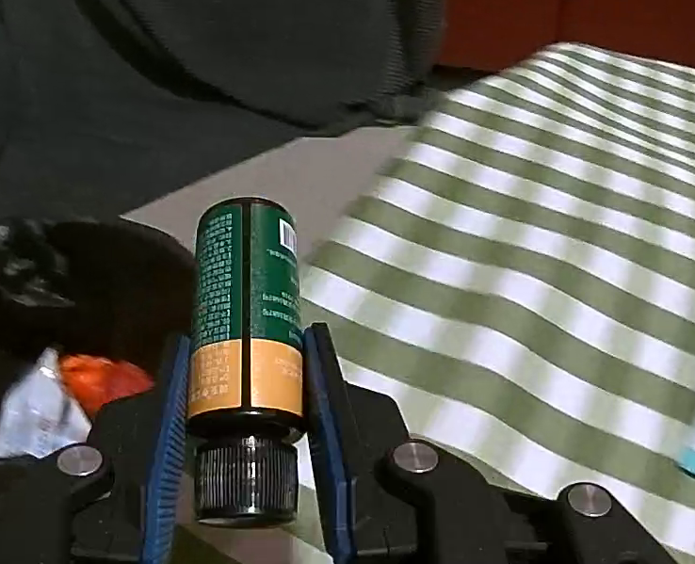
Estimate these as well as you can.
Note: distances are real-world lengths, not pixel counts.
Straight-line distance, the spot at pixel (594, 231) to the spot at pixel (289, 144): 1.047 meters.
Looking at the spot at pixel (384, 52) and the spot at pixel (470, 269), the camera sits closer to the spot at pixel (470, 269).
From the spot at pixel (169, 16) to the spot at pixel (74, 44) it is 0.253 meters.
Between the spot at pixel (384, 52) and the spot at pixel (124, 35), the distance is 0.607 meters.
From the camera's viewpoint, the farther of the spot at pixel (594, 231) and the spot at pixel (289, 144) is the spot at pixel (289, 144).
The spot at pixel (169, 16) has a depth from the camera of 1.154 meters.
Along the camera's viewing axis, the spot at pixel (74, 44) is 1.179 meters out.
